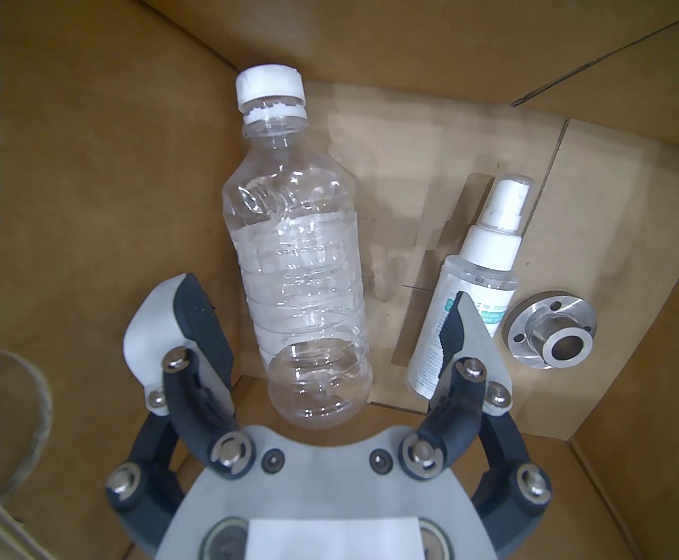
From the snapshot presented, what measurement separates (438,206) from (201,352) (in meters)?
0.145

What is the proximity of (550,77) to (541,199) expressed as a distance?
7.2cm

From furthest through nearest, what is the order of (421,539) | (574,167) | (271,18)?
(574,167) > (271,18) > (421,539)

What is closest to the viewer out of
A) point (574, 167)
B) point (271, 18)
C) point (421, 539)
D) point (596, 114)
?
point (421, 539)

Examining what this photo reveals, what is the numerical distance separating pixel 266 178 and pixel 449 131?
0.338 feet

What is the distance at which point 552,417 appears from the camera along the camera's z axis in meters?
0.194

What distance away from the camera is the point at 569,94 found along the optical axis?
3.84 inches

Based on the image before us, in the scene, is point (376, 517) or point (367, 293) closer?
point (376, 517)

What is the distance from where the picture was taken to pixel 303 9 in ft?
0.242

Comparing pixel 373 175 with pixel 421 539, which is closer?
pixel 421 539

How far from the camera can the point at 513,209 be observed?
0.126 metres

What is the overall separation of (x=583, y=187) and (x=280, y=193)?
16.8cm

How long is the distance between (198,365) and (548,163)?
0.641 feet

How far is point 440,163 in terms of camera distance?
0.141 m

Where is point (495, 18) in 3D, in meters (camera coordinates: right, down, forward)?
(0.046, -0.074, 0.063)

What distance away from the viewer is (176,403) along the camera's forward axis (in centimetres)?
6.8

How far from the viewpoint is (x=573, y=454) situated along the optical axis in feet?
0.635

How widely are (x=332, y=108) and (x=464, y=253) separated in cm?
11.1

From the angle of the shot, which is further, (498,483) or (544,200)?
(544,200)

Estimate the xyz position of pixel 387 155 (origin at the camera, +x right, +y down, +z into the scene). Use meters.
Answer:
(0.033, -0.073, 0.143)

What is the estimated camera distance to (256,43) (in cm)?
10.0

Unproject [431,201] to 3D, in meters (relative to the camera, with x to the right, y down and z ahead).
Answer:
(0.060, -0.049, 0.150)

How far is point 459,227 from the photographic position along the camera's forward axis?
15.3 centimetres
